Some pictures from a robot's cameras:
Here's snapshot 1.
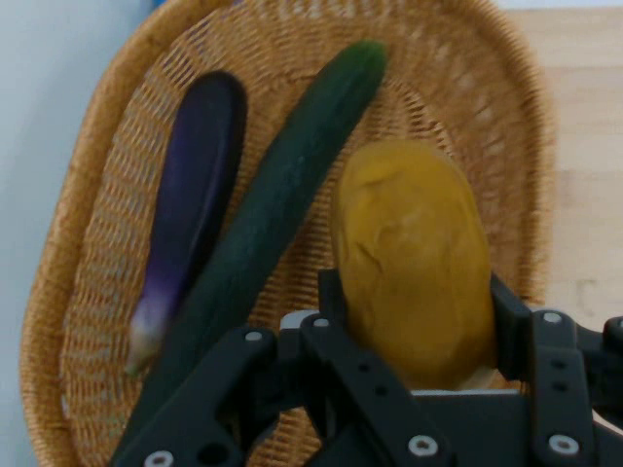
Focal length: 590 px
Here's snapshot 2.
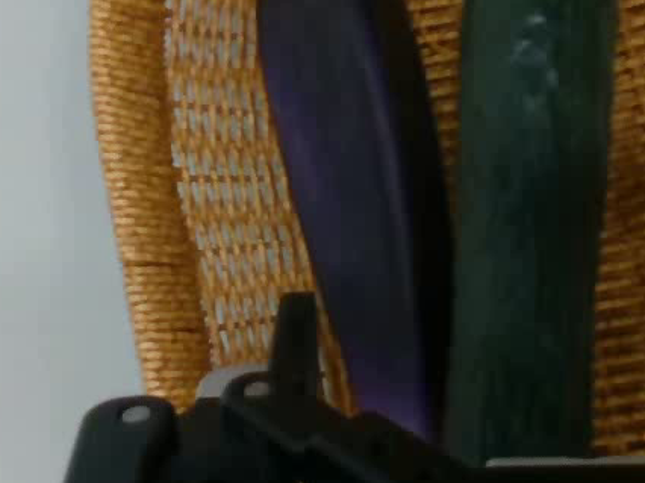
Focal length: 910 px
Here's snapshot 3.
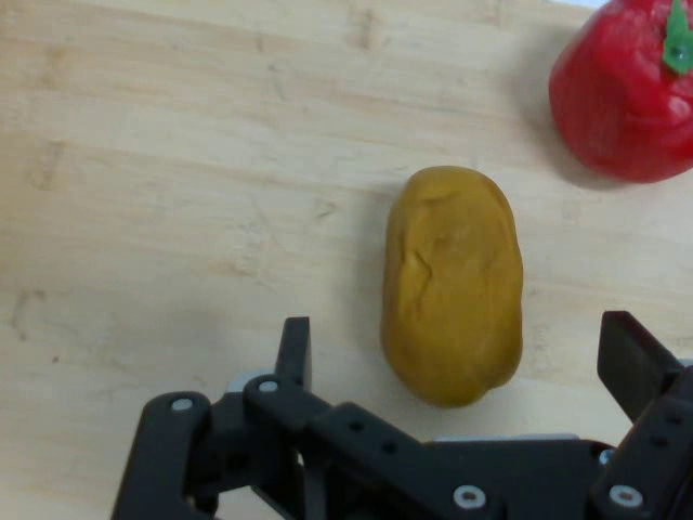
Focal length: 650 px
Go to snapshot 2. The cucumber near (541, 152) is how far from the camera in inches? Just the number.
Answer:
8.6
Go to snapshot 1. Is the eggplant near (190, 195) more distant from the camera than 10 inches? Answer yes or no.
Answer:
Yes
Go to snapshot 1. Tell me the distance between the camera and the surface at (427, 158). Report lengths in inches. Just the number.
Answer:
7.1
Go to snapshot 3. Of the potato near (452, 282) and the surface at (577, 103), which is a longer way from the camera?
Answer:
surface at (577, 103)
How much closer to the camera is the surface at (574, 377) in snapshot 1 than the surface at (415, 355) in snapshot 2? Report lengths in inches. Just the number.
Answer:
5.5
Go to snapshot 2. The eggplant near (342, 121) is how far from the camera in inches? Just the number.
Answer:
10.4
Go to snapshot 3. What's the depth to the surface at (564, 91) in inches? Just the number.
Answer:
11.3
